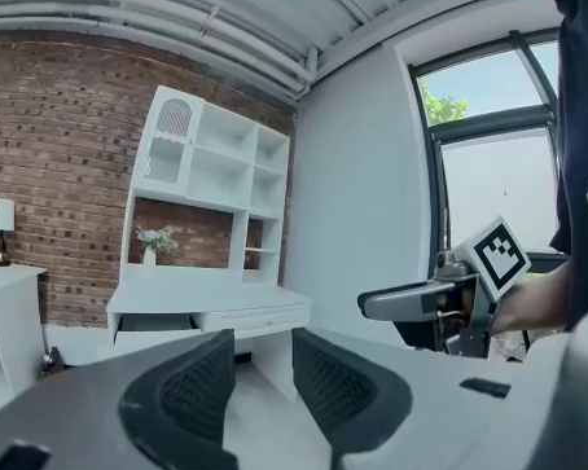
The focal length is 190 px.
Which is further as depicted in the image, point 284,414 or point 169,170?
point 284,414

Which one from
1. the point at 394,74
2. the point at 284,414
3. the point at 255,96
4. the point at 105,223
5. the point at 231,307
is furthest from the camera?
the point at 255,96

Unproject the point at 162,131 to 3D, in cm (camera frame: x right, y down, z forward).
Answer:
(-72.8, -59.9, 88.1)

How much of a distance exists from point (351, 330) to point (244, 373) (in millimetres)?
985

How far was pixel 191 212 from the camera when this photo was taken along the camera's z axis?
51.16 inches

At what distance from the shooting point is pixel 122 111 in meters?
0.925

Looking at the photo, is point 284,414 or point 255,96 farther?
point 255,96

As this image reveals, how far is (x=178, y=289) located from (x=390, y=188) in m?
1.401

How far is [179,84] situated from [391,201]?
1816 mm

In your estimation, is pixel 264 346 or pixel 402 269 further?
pixel 264 346

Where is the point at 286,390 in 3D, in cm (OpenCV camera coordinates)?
(-2.1, 117.7, 125.5)

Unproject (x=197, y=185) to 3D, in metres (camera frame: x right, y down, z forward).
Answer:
(-0.676, -0.355, 1.256)

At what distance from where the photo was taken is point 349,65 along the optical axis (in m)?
1.497

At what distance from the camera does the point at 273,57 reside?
125.3 centimetres

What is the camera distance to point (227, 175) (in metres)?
1.409

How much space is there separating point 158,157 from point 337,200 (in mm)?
1257

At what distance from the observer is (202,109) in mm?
1024

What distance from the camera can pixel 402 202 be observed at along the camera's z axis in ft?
3.731

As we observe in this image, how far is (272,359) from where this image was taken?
1.384 m

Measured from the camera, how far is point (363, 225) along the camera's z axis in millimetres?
1320

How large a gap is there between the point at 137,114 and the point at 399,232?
76.09 inches

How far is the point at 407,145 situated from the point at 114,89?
6.758 feet

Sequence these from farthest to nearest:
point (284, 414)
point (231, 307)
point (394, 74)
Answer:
point (394, 74)
point (284, 414)
point (231, 307)
